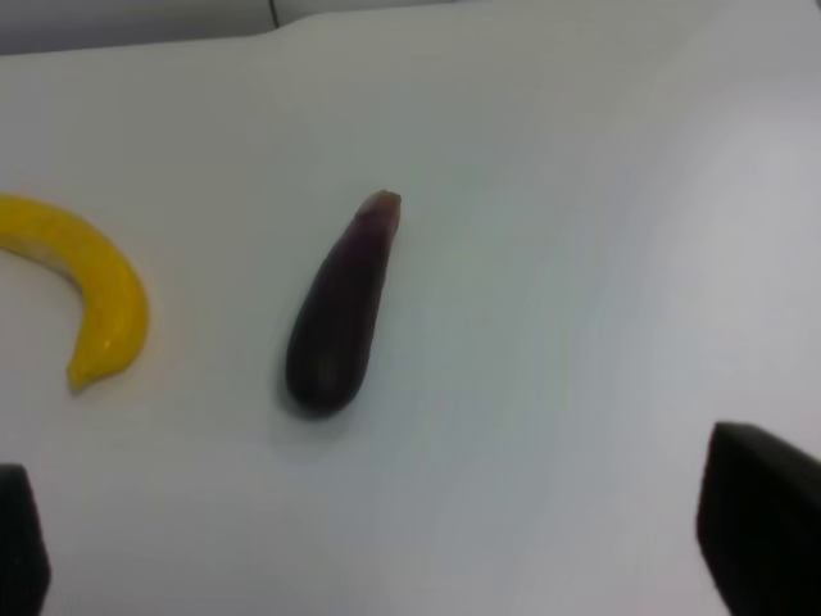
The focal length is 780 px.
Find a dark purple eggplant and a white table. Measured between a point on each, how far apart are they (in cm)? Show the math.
Dark purple eggplant: pixel (339, 315), depth ~ 41.4 cm
White table: pixel (550, 256), depth ~ 47.6 cm
Difference across the image ~ 12.7 cm
Depth difference = 47.6 - 41.4 = 6.2 cm
Distance = sqrt(difference across the image**2 + depth difference**2) = sqrt(12.7**2 + 6.2**2) = 14.1 cm
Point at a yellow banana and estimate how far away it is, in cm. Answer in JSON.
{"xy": [96, 282], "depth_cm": 44.8}
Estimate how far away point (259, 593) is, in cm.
37.1
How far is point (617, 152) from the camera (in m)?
0.522
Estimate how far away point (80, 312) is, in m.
0.469
